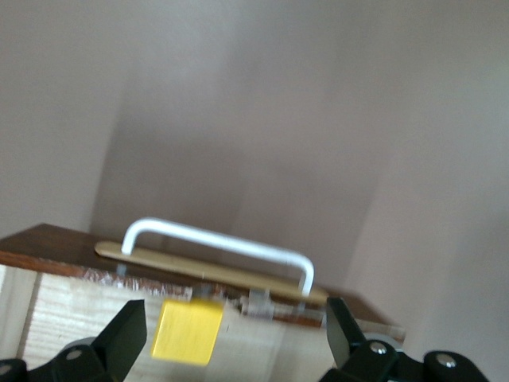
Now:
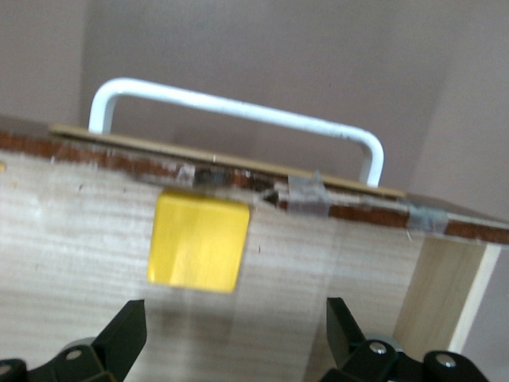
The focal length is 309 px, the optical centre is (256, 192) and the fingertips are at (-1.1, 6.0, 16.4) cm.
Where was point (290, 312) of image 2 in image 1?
[247, 375]
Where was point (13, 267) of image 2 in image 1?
[42, 336]
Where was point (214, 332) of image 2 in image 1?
out of view
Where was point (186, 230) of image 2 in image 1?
[180, 323]
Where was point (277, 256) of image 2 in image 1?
[240, 333]
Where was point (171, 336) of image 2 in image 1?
out of view
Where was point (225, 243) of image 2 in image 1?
[205, 332]
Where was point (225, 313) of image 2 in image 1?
[198, 375]
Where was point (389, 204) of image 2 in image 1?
[310, 314]
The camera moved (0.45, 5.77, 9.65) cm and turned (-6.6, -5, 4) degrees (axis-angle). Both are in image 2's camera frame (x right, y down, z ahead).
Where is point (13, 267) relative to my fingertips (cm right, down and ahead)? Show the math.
Match in image 1: (42, 336)
Lens distortion: small
Without the rotation = (42, 336) rotated by (6.6, 5, -4) degrees = (96, 301)
Shift in x = 96 − 13 = 83 px
Pixels from centre = 96 − 256 = -160 px
Depth = (focal length × move right − pixels from centre × move ahead) / shift = (309 × 0.45 − (-160) × 9.65) / 83 = (139.05 − (-1544)) / 83 = 1683.05 / 83 = 20.3 cm
Right of the camera ≈ -16.2 cm
Down from the camera ≈ 5.0 cm
From the fingertips = (right, down, depth) − fingertips = (-16.2, 5.0, 20.3) − (-1.1, 6.0, 16.4) = (-15.1, -1.0, 3.9) cm
Is that point where the fingertips would close? no
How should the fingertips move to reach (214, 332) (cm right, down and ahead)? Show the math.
Match in image 1: out of view, so can't triangulate
Depth ≈ 23.1 cm
Right of the camera = (x − centre x) × depth / focal length = (214 − 256) × 23.1 / 309 = -3.1 cm
Down from the camera = (y − centre y) × depth / focal length = (332 − 192) × 23.1 / 309 = 10.5 cm
From the fingertips = (right, down, depth) − fingertips = (-3.1, 10.5, 23.1) − (-1.1, 6.0, 16.4) = (-2.0, 4.5, 6.7) cm
Is that point where the fingertips would close? no
